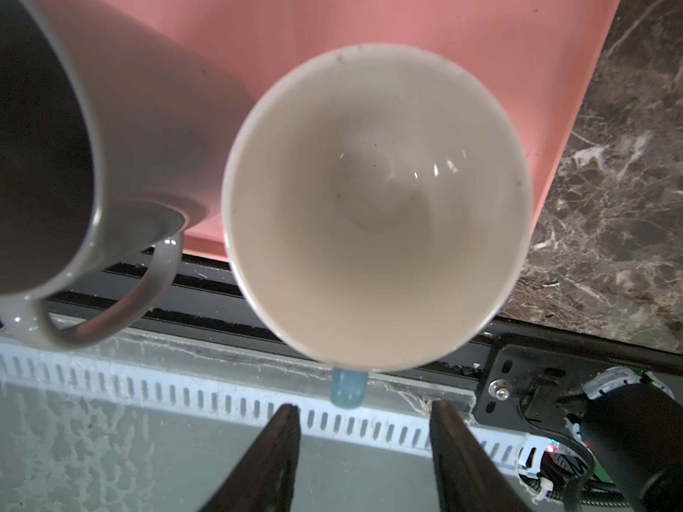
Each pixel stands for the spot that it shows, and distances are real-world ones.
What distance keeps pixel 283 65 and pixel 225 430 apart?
0.840ft

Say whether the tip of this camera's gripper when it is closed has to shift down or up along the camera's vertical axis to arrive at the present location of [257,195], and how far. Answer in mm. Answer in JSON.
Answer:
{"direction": "up", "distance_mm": 67}

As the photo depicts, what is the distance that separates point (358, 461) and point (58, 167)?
264 millimetres

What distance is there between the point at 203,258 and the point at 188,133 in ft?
0.404

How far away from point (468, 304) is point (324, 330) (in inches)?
1.85

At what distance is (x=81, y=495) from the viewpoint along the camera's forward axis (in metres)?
0.288

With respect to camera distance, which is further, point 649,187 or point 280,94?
point 649,187

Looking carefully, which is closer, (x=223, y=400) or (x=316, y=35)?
(x=316, y=35)

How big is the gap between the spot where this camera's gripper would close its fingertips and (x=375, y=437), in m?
0.169

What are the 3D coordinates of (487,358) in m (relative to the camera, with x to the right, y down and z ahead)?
(0.109, 0.071, 0.205)

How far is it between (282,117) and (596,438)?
252 mm

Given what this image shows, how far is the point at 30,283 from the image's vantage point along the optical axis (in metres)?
0.084

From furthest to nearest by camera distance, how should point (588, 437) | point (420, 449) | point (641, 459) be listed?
point (420, 449) > point (588, 437) > point (641, 459)

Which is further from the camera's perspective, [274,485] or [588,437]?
[588,437]

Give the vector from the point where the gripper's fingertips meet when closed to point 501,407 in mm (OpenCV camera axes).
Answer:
(110, 54, 108)

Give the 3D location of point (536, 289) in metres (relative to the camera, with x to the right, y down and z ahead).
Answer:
(0.135, 0.021, 0.187)

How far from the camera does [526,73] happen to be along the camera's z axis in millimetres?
147

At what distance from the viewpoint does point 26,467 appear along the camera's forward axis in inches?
11.06

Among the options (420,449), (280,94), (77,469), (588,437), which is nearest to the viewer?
(280,94)

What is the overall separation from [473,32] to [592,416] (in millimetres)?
236

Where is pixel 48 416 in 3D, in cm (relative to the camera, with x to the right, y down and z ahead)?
(-24.0, 12.4, 25.9)

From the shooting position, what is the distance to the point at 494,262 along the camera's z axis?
3.25 inches

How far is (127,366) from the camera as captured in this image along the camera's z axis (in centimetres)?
23.5

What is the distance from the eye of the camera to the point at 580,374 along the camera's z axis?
0.627 ft

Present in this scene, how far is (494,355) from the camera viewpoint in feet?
0.639

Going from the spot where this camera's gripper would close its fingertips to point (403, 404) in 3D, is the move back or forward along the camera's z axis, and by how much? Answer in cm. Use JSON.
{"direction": "forward", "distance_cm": 12.7}

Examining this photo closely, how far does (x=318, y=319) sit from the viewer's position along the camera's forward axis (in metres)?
0.099
